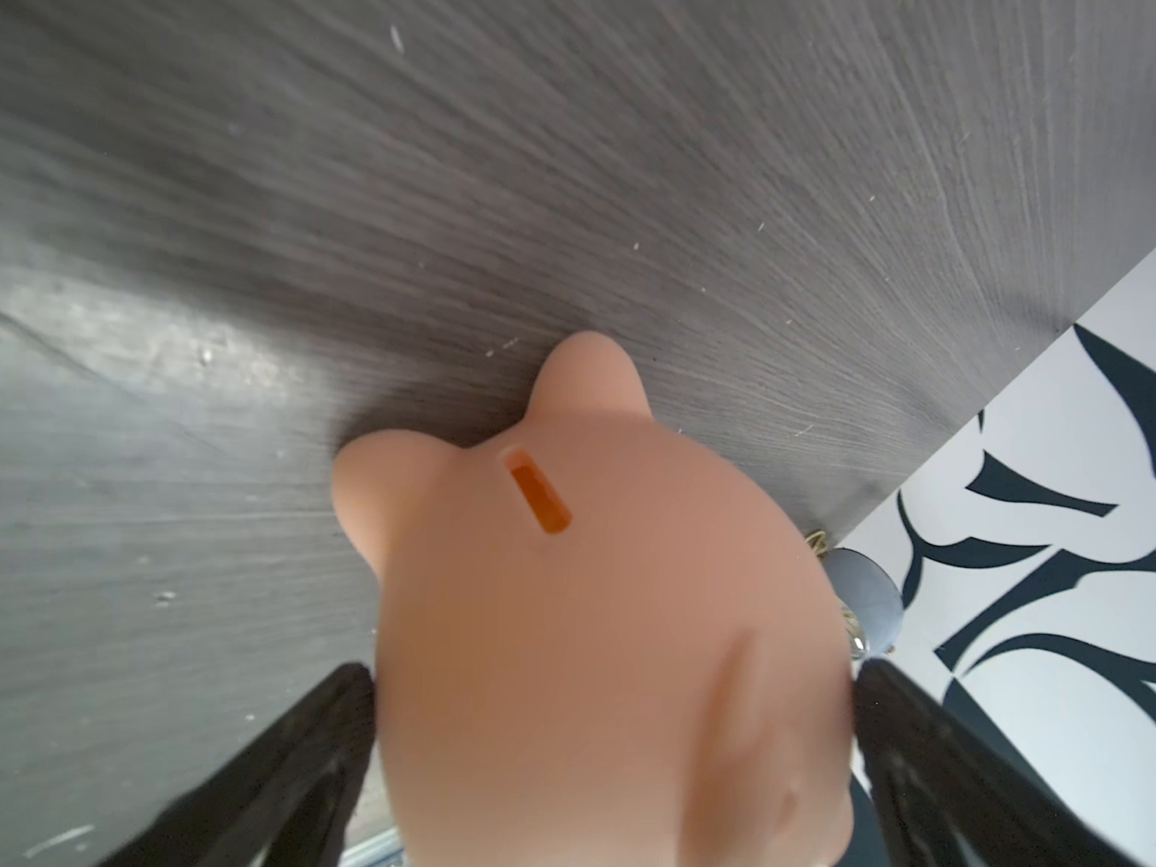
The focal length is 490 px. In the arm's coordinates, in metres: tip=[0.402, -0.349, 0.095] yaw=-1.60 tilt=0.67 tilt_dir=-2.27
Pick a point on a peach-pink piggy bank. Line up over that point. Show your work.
Peach-pink piggy bank: at (613, 656)
Going straight down, the gripper lands at: (463, 424)
Offset right in the image ≈ 0.000 m
Offset up in the image ≈ 0.024 m (measured in the arm's xy plane; from this camera angle, the point appears below the landing spot)
Image right, in the arm's axes = (cos(yaw), sin(yaw)) = (cos(-1.60), sin(-1.60)) = (-0.029, -1.000)
Image up, in the arm's axes = (-sin(yaw), cos(yaw)) = (1.000, -0.029)
Move = offset right · image right + offset up · image up = 0.000 · (-0.029, -1.000) + 0.024 · (1.000, -0.029) = (0.024, -0.001) m
Goal = tip + move = (0.402, -0.349) + (0.024, -0.001) = (0.426, -0.350) m
Distance to move = √(0.024² + (-0.001)²) = 0.024 m
Lined up before the move (within 0.02 m)? 0.024 ≥ 0.02, so no
